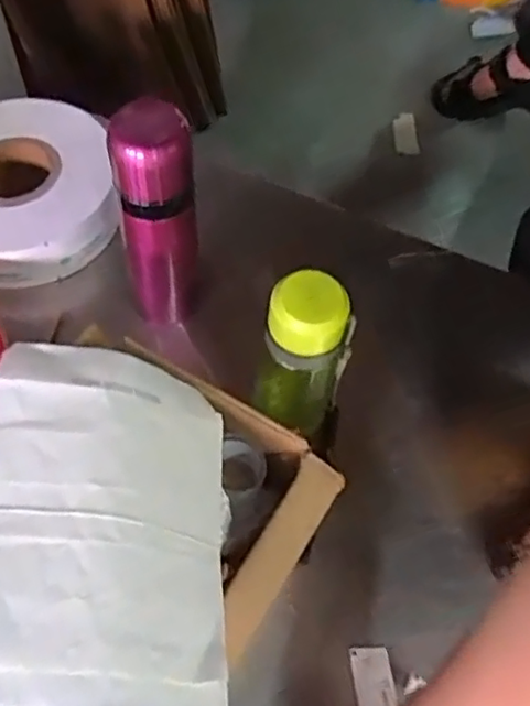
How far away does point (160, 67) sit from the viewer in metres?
1.184

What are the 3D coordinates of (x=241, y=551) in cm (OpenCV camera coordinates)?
(-1.7, 13.6, 47.2)

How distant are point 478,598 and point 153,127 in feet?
1.442

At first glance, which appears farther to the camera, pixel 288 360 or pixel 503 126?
pixel 503 126

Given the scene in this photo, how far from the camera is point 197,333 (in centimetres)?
65.6

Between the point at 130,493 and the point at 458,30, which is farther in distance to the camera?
the point at 458,30

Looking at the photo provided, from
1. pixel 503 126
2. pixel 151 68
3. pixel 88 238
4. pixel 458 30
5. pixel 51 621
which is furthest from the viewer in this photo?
pixel 458 30

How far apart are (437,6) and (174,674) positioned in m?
1.565

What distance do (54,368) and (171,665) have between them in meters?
0.197

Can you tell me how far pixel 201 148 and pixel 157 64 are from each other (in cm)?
19.6

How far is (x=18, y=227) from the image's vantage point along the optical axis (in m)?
0.622

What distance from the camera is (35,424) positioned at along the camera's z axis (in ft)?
1.398

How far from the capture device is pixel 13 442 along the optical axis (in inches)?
16.47

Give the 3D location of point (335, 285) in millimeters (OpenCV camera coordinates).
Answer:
(45, -45, 440)

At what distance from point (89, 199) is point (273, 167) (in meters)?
0.761

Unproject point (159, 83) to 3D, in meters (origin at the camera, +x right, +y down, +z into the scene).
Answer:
(-0.198, -0.504, 1.203)

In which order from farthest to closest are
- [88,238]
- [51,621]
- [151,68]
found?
[151,68], [88,238], [51,621]

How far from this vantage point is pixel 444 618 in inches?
21.57

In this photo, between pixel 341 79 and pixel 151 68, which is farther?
pixel 341 79

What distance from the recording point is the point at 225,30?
1.417 meters

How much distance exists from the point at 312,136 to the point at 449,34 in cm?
42.3

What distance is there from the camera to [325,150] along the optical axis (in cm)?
136.6

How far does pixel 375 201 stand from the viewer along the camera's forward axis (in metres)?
1.321
